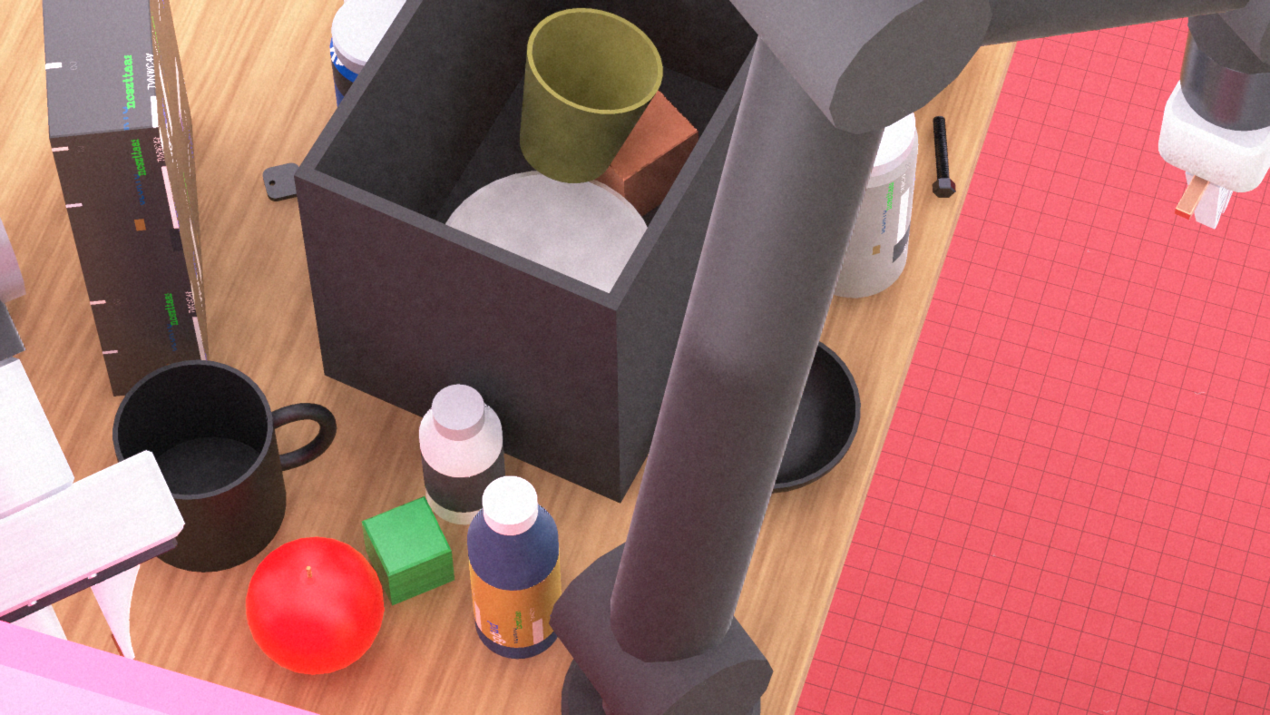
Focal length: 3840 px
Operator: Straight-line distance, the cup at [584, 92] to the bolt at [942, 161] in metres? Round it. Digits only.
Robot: 0.2
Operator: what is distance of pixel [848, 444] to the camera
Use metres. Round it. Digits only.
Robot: 2.3
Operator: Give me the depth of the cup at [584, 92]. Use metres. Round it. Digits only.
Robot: 2.3
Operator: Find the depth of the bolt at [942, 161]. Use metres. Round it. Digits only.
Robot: 2.4
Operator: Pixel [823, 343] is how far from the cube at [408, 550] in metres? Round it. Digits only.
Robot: 0.3
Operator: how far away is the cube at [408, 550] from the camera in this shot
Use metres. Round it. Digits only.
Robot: 2.2
